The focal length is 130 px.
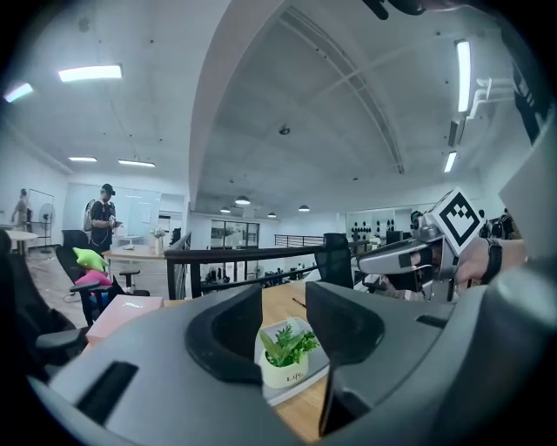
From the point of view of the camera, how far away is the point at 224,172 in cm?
485.9

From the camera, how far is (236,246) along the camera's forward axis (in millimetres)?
7354

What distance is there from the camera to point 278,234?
25.490ft

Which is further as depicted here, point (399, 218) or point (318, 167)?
point (399, 218)

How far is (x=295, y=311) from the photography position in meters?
0.58

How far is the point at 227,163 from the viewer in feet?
14.04

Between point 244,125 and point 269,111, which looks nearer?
point 269,111

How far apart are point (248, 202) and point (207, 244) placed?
13.452 ft

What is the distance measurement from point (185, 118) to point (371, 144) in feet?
15.83

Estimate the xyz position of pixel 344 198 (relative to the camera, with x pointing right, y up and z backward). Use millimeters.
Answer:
(2992, 1050, -5806)

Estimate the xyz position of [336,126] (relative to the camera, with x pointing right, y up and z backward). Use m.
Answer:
(1.308, 2.209, -2.575)

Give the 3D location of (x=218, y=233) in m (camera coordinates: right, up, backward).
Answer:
(-3.463, -0.757, -6.928)

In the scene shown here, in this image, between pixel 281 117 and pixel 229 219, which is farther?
pixel 229 219

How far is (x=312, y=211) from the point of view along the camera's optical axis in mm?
6769

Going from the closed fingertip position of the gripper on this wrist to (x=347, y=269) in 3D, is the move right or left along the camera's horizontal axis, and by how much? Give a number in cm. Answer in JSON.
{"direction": "right", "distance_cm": 72.1}

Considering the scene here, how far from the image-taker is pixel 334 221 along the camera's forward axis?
21.093 feet

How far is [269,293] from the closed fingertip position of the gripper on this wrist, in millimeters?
810

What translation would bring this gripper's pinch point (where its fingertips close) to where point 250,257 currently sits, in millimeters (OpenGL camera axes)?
(-226, -212, -797)

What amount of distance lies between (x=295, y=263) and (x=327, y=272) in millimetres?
6186

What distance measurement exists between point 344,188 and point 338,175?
0.98m

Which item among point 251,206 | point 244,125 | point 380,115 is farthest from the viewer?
point 251,206

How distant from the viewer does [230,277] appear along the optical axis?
774.0 centimetres

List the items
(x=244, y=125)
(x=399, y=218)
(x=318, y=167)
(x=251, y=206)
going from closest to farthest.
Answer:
(x=244, y=125) < (x=318, y=167) < (x=399, y=218) < (x=251, y=206)

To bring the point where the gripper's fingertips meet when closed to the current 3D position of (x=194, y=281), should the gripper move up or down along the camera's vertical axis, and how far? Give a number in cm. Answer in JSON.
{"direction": "down", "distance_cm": 32.3}

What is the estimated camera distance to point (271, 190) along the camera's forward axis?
684.4 centimetres

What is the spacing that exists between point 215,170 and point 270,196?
346.3 centimetres

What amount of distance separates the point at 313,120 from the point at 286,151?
4.419ft
